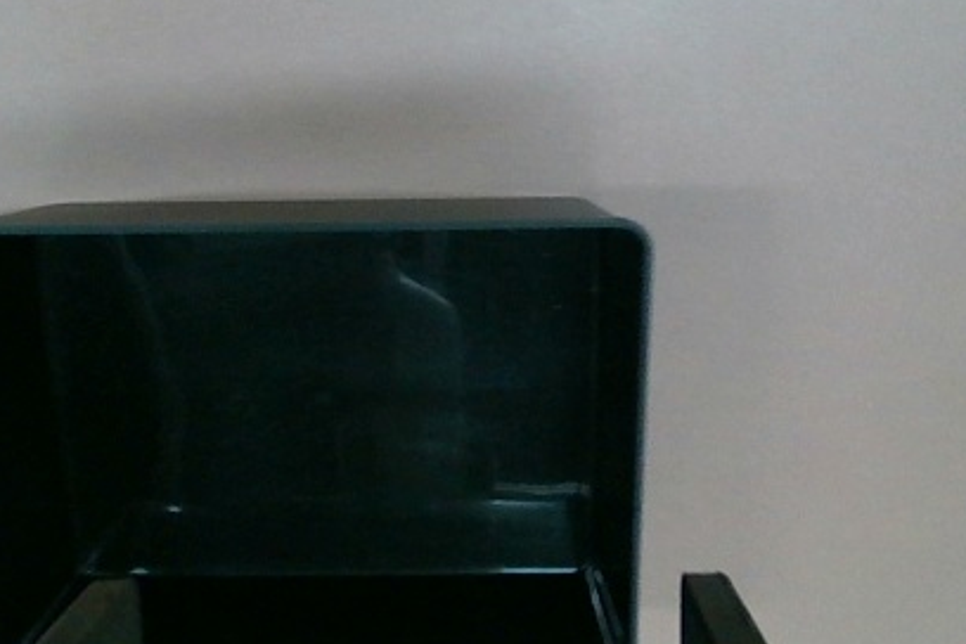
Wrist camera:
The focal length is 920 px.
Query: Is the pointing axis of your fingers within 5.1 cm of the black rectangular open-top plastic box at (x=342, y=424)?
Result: No
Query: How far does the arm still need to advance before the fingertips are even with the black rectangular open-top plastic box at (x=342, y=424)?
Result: Approximately 0.325 m
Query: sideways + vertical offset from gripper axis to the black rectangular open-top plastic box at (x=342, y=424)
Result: Left 0.056 m and down 0.069 m
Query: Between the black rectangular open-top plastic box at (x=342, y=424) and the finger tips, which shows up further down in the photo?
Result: The finger tips
